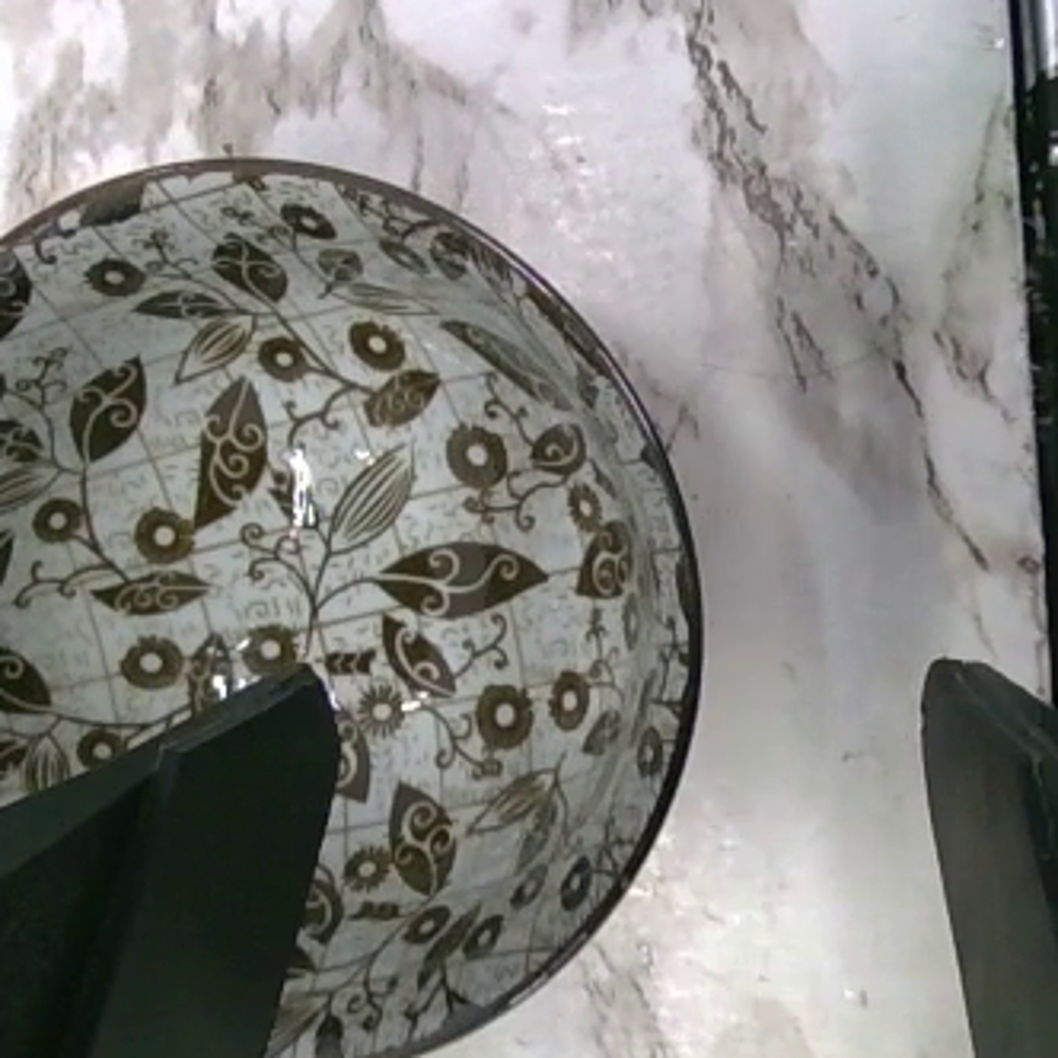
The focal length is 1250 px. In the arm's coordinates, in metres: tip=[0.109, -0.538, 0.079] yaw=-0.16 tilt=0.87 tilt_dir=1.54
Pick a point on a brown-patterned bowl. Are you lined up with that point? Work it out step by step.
Brown-patterned bowl: pixel (246, 415)
Going straight down, the gripper lands at: (638, 682)
Gap right in the image ≈ -0.068 m
Gap up in the image ≈ 0.037 m
Image right, in the arm's axes = (cos(yaw), sin(yaw)) = (cos(-0.16), sin(-0.16)) = (0.987, -0.159)
Image up, in the arm's axes = (-sin(yaw), cos(yaw)) = (0.159, 0.987)
Move = gap right · image right + gap up · image up = -0.068 · (0.987, -0.159) + 0.037 · (0.159, 0.987) = (-0.061, 0.047) m
Target = tip + move = (0.109, -0.538) + (-0.061, 0.047) = (0.048, -0.491) m
Length of the move = √((-0.061)² + 0.047²) = 0.077 m
Lined up (within 0.02 m)? 0.077 ≥ 0.02, so no
